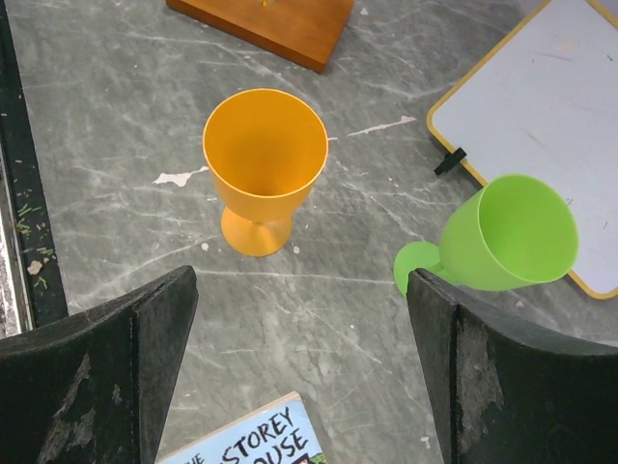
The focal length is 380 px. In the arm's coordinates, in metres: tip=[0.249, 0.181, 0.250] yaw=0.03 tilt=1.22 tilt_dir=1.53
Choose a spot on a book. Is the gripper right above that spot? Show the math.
Book: pixel (275, 434)
Spot straight below the gripper: (267, 323)
Error right in the image ~ 0.009 m
Error up in the image ~ -0.095 m
Image right, in the arm's axes = (cos(yaw), sin(yaw)) = (cos(0.03), sin(0.03)) = (1.000, 0.030)
Image up, in the arm's axes = (-sin(yaw), cos(yaw)) = (-0.030, 1.000)
Move = error right * image right + error up * image up = 0.009 * (1.000, 0.030) + (-0.095) * (-0.030, 1.000) = (0.012, -0.095) m
Target = tip + move = (0.249, 0.181) + (0.012, -0.095) = (0.261, 0.086) m
Distance to move = sqrt(0.012**2 + (-0.095)**2) = 0.096 m
Lined up (within 0.02 m)? 0.096 >= 0.02, so no
